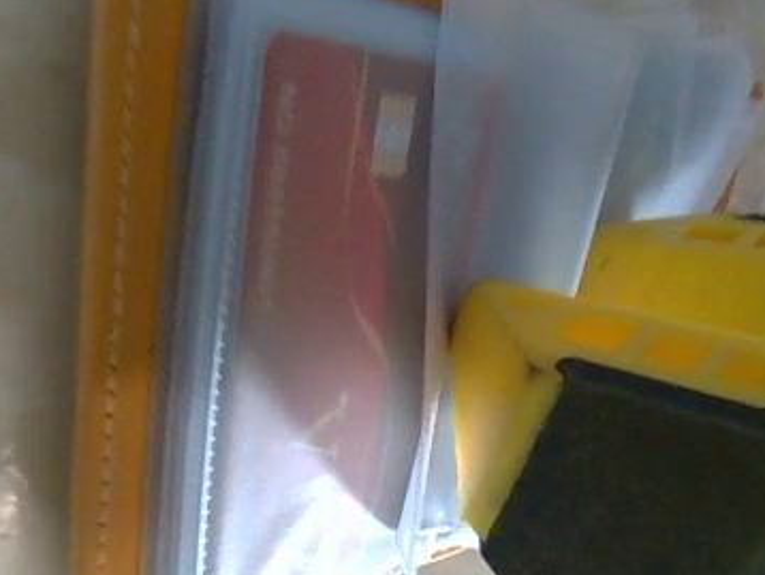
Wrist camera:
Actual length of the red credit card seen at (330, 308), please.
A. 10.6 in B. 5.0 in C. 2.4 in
C.
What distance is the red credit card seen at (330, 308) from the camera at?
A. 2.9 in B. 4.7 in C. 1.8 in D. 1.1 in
B.
